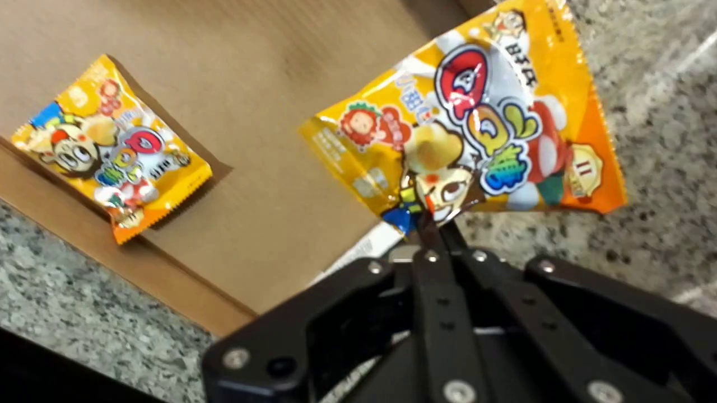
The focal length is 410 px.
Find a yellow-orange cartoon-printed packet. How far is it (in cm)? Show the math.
Position in the image: (96, 136)
Opposite edges: (76, 188), (155, 115)
Apparent span = sqrt((155 - 76)^2 + (188 - 115)^2) = 108 px
True span ≈ 8.4 cm
Distance = focal length * true span / apparent span = 410 * 8.4 / 108 = 31.9 cm
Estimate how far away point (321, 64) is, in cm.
30.9
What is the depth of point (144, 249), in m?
0.345
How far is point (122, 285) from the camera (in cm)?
36.4
